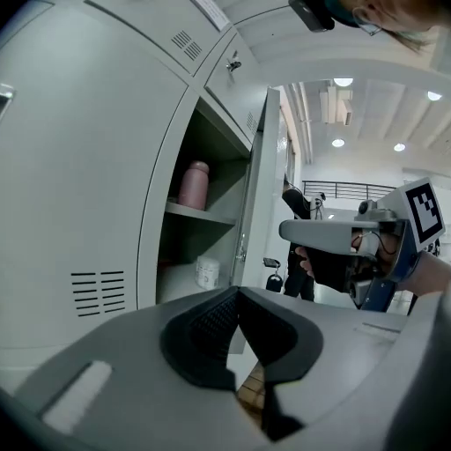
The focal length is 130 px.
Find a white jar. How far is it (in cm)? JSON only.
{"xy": [207, 271], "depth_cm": 34.8}
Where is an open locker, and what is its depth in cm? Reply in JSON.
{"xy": [207, 230], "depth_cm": 49.2}
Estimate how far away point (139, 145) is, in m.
0.136
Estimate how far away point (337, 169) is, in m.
5.021
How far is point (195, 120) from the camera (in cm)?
24.8
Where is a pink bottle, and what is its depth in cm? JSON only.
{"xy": [192, 185], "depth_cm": 33.2}
